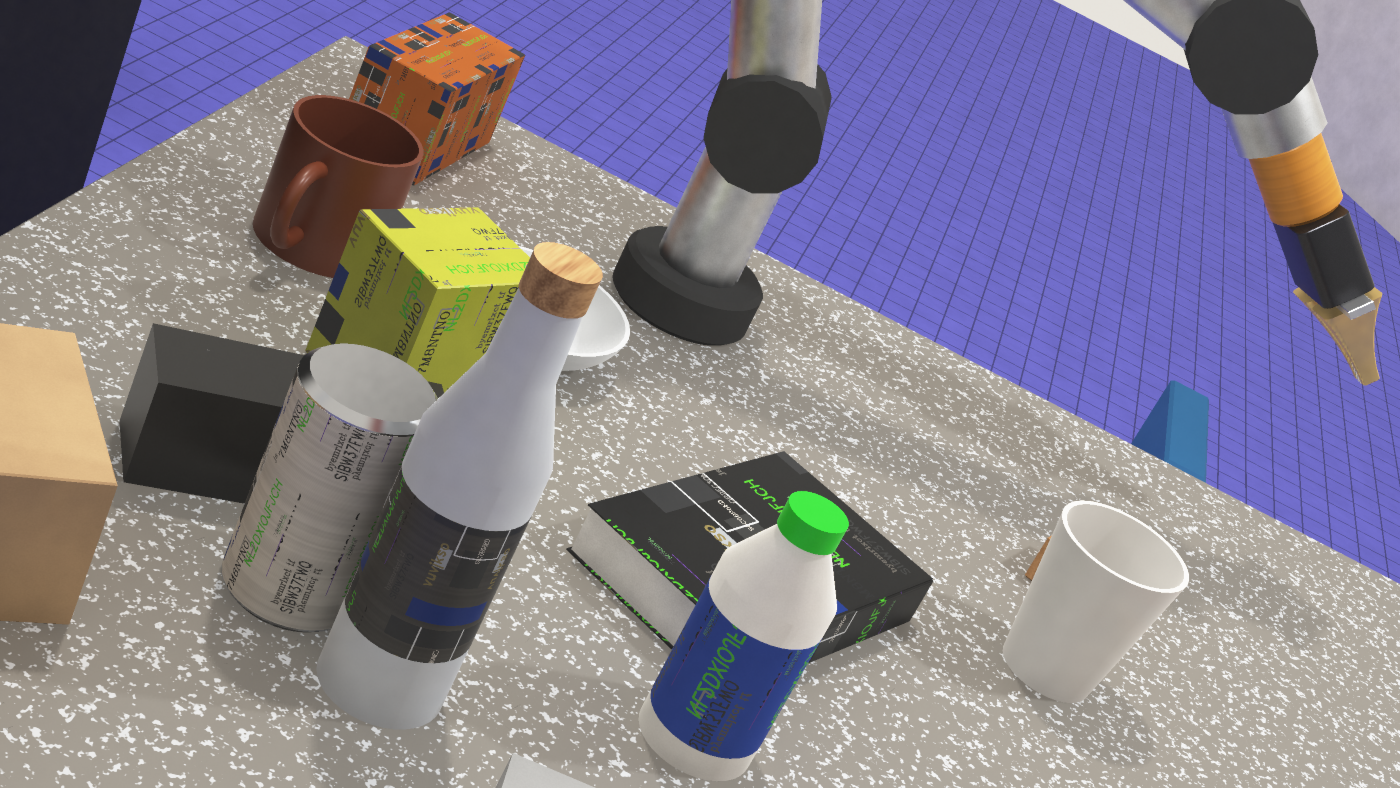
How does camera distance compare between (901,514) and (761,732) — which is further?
(901,514)

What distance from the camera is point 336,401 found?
2.876 feet

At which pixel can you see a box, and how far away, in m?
(422,288), 1.066 m

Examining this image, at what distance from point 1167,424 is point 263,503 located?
1.599m

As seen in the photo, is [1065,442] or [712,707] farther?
[1065,442]

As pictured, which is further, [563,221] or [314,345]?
[563,221]

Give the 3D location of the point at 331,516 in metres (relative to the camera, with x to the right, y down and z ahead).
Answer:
(-0.162, 0.054, 0.897)

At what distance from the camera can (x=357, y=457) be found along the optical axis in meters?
0.883

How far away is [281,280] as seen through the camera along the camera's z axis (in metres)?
1.192

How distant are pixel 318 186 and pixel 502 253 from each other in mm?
139

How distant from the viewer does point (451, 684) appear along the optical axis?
919 mm

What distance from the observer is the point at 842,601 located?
3.585ft

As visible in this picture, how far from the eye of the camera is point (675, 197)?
3.220m

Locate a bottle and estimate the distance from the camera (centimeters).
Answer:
(458, 508), 84.8 centimeters

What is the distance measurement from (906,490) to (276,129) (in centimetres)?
47.8

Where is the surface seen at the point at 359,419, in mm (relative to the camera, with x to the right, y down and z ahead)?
(-146, 11, 876)

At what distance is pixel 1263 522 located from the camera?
1490 millimetres

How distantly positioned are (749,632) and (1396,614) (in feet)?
2.324

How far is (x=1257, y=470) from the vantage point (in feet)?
10.771
